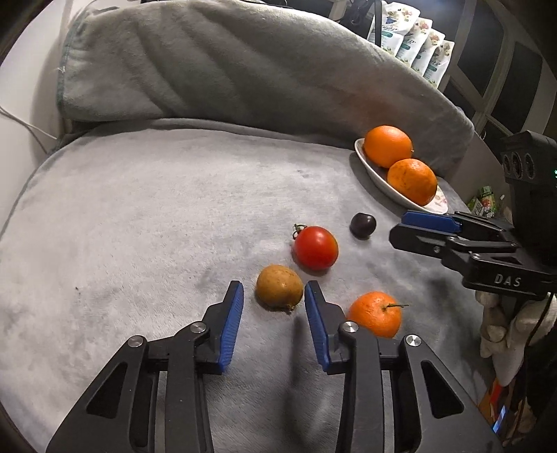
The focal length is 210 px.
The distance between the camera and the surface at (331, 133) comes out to 31cm.
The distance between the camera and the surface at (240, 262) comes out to 15cm.
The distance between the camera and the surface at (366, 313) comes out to 12cm.
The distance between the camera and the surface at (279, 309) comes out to 13cm.
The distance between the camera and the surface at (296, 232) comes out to 17cm.
